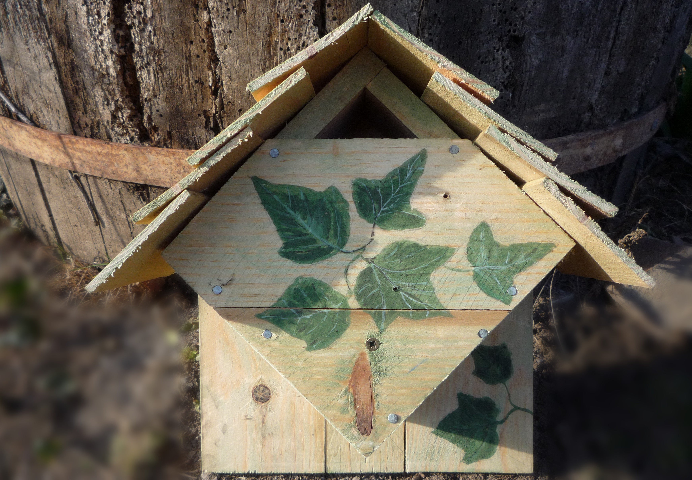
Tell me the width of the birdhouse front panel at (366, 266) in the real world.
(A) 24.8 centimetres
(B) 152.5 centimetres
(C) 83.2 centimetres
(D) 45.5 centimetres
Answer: (A)
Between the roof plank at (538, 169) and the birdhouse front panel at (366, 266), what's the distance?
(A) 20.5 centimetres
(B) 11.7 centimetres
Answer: (B)
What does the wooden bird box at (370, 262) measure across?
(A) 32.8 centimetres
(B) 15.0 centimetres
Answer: (A)
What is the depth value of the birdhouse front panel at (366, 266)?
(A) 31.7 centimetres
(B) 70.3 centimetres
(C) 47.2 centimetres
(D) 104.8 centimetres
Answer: (A)
